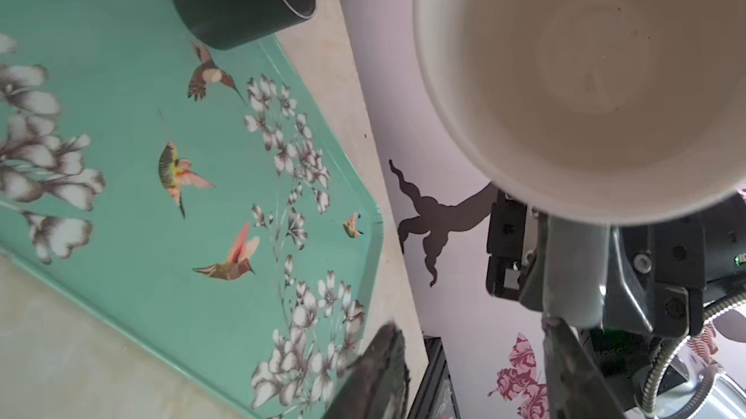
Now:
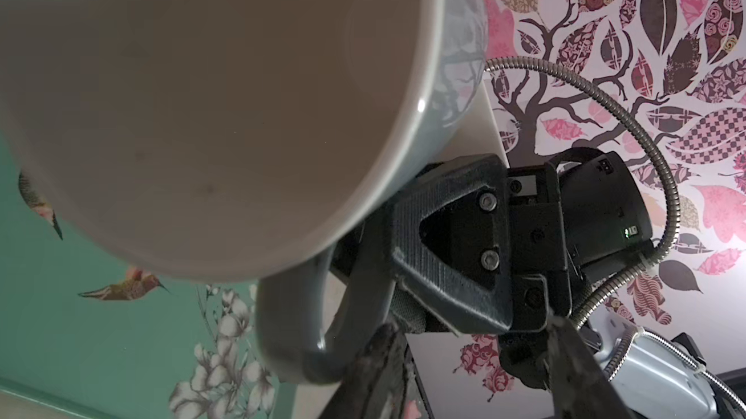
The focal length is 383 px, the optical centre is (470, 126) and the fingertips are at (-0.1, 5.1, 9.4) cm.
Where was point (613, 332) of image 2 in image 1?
[695, 367]
